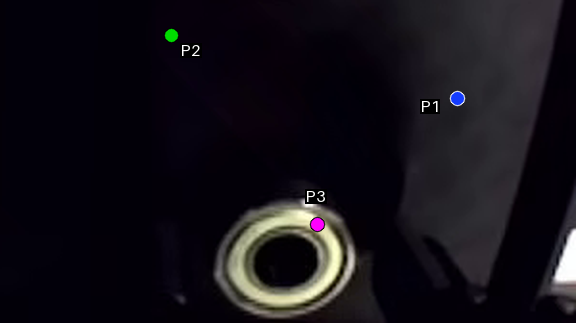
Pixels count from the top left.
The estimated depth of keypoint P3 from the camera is 174 millimetres.
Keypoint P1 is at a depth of 173 millimetres.
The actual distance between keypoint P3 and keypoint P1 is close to 45 millimetres.
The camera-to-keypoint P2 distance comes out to 155 millimetres.
